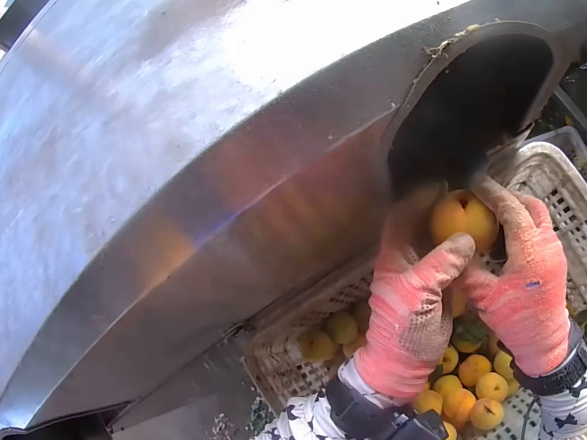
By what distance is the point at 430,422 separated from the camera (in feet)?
0.749

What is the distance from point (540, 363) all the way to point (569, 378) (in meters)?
0.031

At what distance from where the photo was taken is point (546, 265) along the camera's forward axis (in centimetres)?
19.7

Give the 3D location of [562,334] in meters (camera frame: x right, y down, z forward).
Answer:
(0.202, 0.085, 0.204)

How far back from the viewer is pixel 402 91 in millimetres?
192

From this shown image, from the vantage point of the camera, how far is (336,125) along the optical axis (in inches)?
7.80

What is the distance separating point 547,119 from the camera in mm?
1348

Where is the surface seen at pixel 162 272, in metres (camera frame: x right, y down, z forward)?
(-0.087, 0.031, 0.221)

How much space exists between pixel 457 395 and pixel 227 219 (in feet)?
1.723

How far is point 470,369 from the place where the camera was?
538mm

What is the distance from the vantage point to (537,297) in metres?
0.199

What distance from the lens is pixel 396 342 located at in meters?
0.228

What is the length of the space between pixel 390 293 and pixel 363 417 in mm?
101

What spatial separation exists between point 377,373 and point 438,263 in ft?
0.302

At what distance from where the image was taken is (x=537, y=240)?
0.205 metres

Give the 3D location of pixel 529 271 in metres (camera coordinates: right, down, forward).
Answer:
(0.158, 0.032, 0.202)
